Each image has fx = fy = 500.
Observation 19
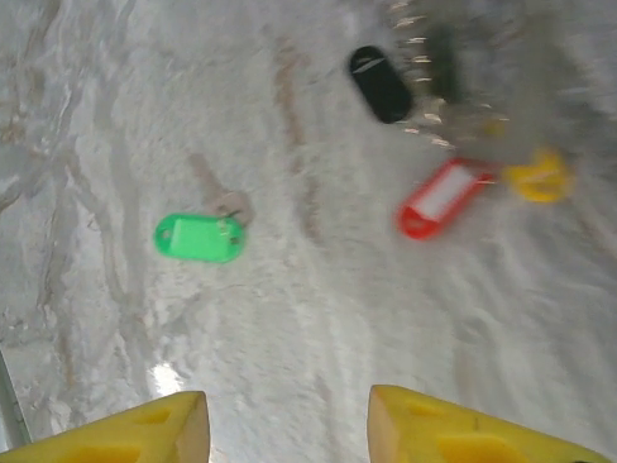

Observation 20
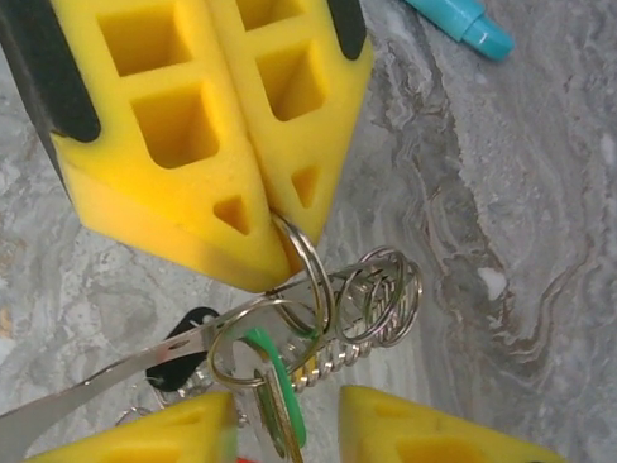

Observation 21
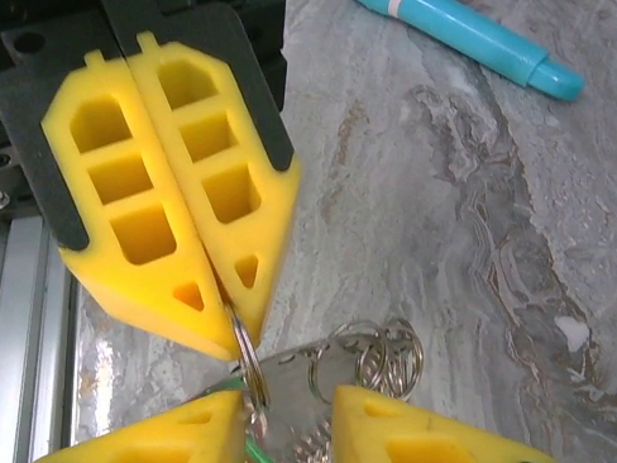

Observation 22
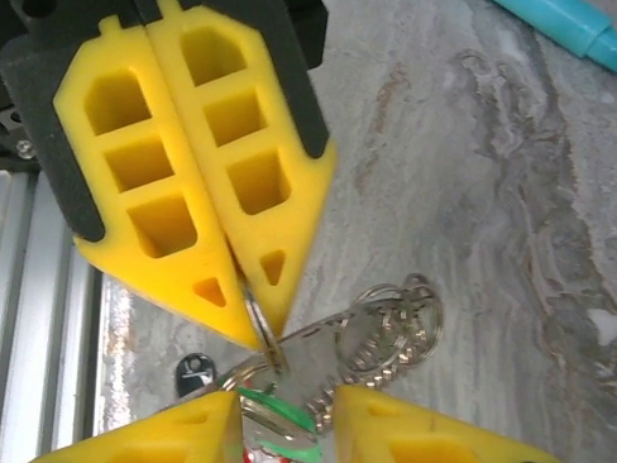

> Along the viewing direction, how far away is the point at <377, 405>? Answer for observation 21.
8.3 centimeters
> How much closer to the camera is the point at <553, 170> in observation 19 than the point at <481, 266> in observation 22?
9.5 centimeters
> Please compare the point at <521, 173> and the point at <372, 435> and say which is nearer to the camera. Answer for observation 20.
the point at <372, 435>
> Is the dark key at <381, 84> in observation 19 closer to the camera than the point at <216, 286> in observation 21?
no
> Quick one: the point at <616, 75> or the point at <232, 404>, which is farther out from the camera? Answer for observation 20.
the point at <616, 75>
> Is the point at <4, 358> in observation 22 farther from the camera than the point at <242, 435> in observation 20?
yes
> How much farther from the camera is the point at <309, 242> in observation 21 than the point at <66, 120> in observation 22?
24.6 centimeters
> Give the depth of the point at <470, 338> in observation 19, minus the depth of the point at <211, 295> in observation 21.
10.8 centimeters
